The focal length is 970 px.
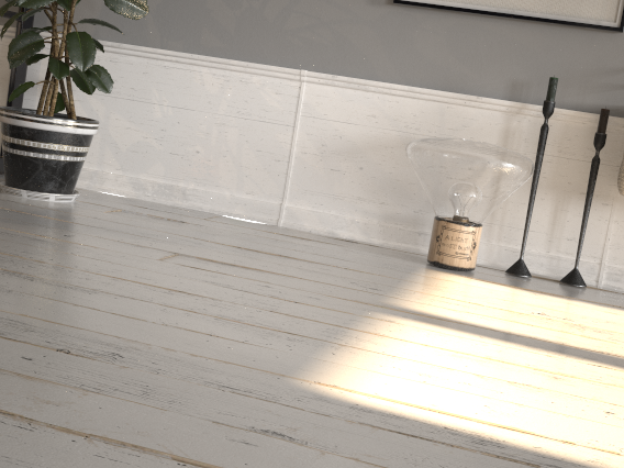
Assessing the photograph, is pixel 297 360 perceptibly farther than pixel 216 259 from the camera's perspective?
No

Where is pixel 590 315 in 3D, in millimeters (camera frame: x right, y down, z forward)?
(797, 233, 2812)

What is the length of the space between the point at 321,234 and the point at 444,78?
736 millimetres

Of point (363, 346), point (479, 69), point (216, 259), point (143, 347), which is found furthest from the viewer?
point (479, 69)

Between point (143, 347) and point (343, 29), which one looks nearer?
point (143, 347)

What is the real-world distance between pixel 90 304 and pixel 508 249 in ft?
6.32

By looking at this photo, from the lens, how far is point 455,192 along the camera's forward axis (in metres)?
3.16

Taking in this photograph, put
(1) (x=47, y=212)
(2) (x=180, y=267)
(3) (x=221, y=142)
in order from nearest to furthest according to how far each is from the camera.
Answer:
(2) (x=180, y=267)
(1) (x=47, y=212)
(3) (x=221, y=142)

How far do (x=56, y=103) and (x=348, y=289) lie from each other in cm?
156

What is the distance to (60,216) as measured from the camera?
10.0ft

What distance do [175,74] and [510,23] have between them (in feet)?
4.24

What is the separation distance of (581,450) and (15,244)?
154 cm

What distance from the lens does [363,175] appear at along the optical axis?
11.9 ft

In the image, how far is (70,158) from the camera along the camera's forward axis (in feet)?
11.1

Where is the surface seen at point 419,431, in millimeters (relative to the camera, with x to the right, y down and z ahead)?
(165, 304, 1517)

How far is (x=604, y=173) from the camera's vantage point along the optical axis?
3.42m

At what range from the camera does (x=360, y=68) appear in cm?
361

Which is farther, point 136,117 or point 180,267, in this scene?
point 136,117

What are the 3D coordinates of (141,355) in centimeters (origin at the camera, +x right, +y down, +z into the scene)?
(-29, 21, 168)

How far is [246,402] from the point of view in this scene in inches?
59.6

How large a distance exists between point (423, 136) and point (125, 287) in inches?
66.0

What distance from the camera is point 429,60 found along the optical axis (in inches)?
139

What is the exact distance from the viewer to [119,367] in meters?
1.58
